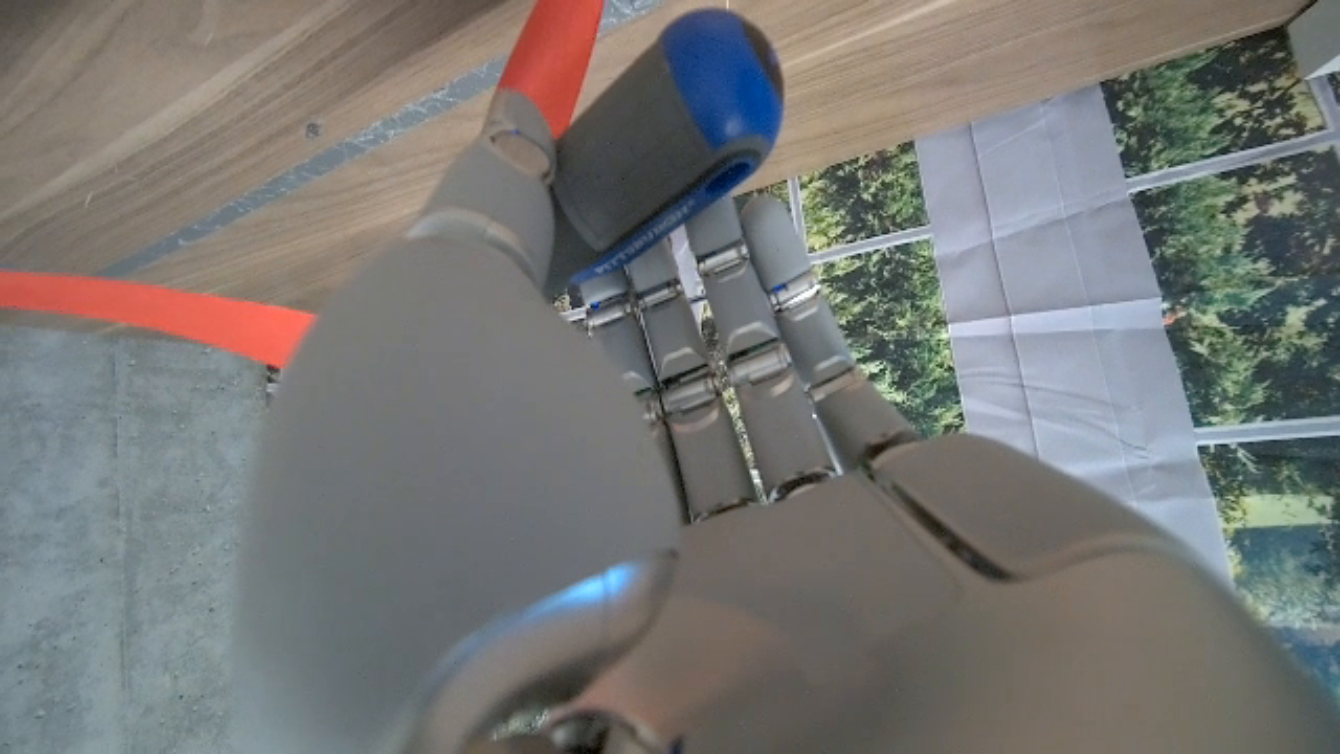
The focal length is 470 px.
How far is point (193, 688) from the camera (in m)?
0.698
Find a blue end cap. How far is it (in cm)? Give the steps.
Position in the image: (719, 53)
Edge pixels: (683, 100), (775, 59)
Size in pixels = sqrt((775 - 683)^2 + (100 - 59)^2) = 101 px
Real size ≈ 2.2 cm
Distance = focal length * real size / size in pixels = 470 * 2.2 / 101 = 10.2 cm
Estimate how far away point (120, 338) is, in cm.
67.7
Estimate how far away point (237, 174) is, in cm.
36.3
